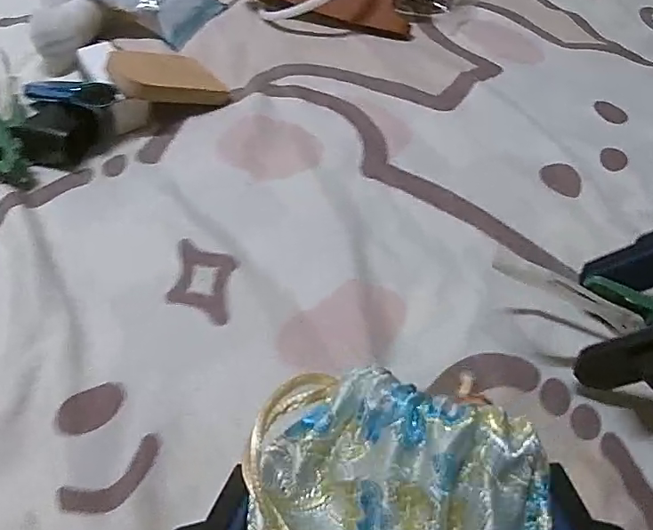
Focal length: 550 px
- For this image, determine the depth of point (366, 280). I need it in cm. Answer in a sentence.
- Seen from the camera, point (366, 280) lies at a depth of 18.7 cm.
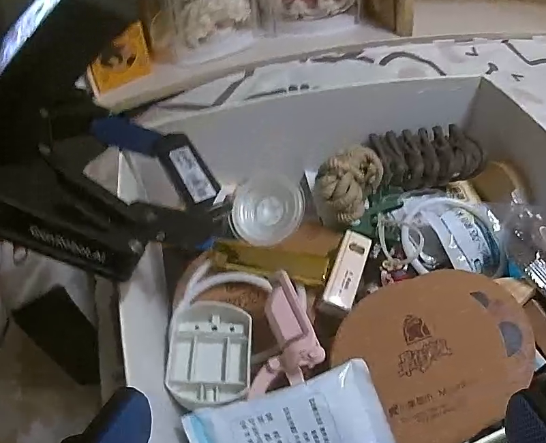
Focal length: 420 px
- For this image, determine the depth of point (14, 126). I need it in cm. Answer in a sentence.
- Seen from the camera, point (14, 126) lies at a depth of 13.9 cm.
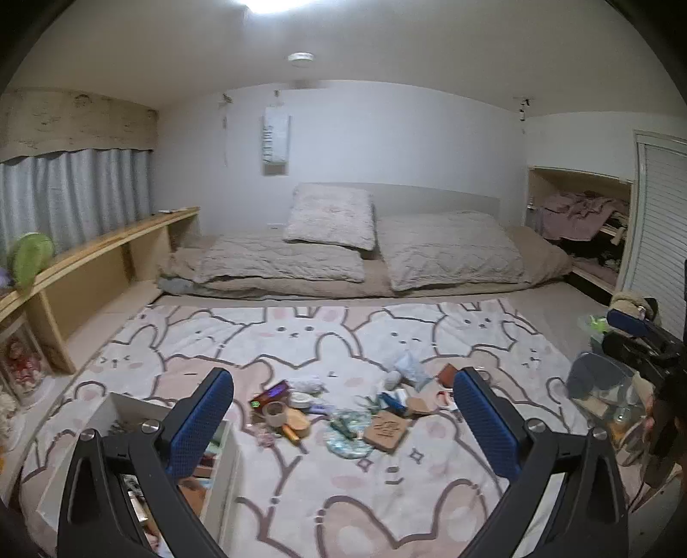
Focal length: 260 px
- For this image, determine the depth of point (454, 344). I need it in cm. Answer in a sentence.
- Seen from the camera, point (454, 344) lies at a depth of 70.8 cm.
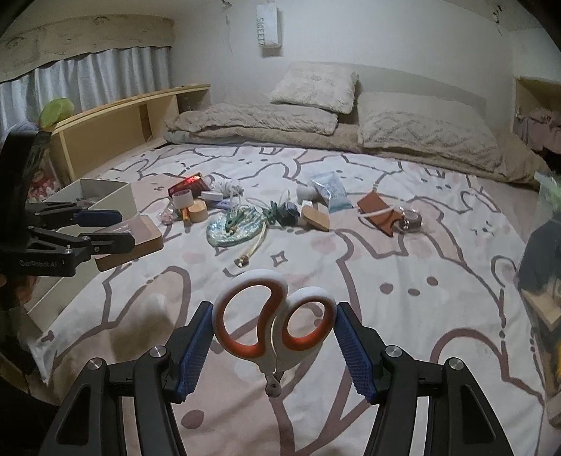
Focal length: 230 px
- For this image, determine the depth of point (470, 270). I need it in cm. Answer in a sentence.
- Seen from the camera, point (470, 270) lies at a depth of 28.5 cm.
